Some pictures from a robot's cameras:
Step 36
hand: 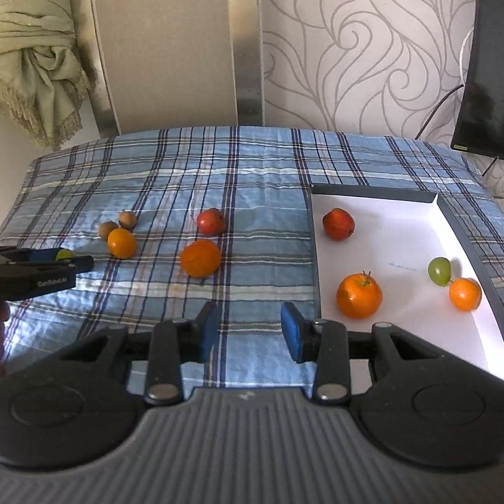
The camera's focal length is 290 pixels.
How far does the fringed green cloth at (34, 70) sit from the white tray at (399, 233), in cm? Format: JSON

{"answer_cm": 69.2}

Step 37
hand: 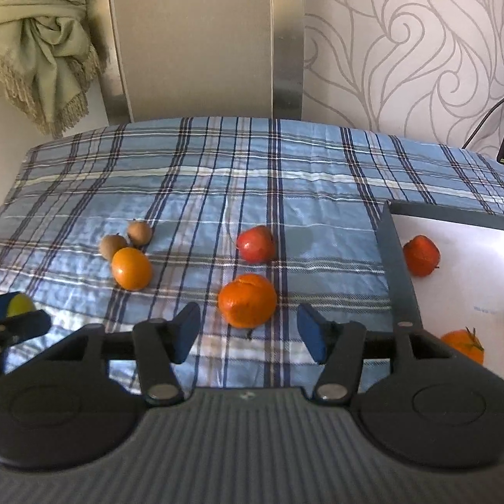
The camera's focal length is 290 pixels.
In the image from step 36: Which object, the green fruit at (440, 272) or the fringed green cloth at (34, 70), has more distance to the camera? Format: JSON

{"answer": "fringed green cloth"}

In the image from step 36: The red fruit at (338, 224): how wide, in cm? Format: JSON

{"answer_cm": 3.4}

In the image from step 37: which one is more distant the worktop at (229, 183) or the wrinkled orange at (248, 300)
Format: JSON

{"answer": "worktop"}

